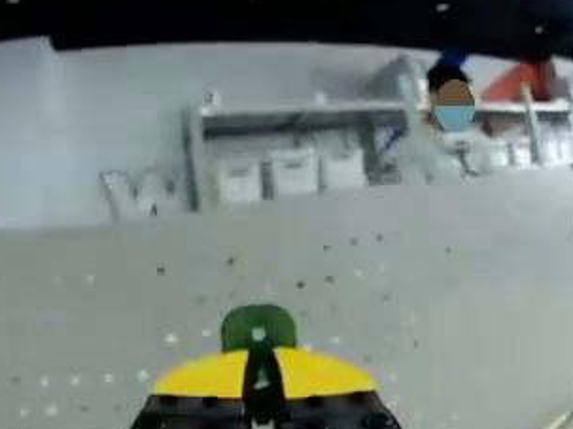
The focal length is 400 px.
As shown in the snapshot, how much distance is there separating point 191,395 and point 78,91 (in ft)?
9.750

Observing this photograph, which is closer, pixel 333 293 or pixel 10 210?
pixel 333 293

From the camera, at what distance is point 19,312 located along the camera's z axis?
24.0cm

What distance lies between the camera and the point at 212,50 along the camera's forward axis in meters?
2.859

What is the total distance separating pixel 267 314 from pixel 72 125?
2.861m

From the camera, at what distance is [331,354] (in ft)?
1.036

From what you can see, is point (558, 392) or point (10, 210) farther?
point (10, 210)

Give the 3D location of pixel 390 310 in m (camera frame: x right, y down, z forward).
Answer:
(0.090, 0.085, 0.336)

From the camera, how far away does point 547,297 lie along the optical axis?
41.6 centimetres

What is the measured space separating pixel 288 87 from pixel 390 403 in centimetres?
293.8

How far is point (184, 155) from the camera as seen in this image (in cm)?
274.0

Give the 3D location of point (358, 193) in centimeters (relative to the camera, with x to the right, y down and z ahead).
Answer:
(6.0, -1.7, 33.3)

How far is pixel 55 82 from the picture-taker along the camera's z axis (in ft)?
7.943

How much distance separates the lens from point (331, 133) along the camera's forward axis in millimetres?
3073

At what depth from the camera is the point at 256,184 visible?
223.7 cm

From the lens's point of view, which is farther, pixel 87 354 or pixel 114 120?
pixel 114 120

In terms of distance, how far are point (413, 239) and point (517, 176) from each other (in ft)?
0.570

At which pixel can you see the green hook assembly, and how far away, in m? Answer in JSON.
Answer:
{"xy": [254, 331], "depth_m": 0.127}
